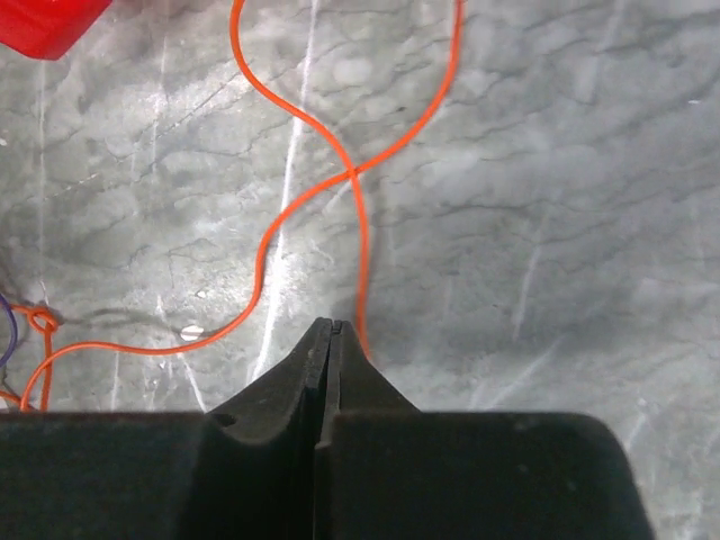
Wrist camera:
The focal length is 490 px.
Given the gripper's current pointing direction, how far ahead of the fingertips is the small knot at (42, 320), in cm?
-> 1.3 cm
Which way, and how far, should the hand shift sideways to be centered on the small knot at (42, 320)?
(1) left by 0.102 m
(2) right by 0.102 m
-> (1)
